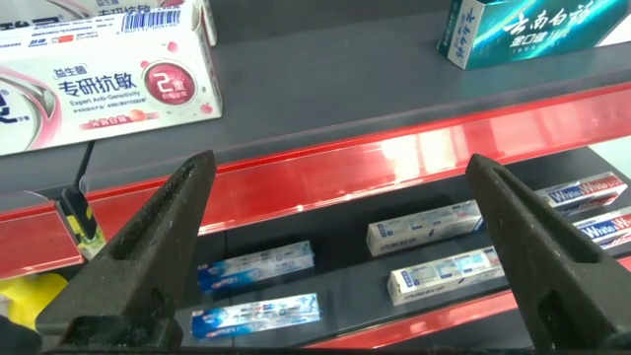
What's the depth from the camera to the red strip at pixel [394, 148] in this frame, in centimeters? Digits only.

21.0

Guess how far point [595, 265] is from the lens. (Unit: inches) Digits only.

3.0

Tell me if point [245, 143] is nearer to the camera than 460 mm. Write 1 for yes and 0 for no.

1

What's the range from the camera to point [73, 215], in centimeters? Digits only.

18.4

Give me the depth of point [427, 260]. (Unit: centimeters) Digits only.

60.9

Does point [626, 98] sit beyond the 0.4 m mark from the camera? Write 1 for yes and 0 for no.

0

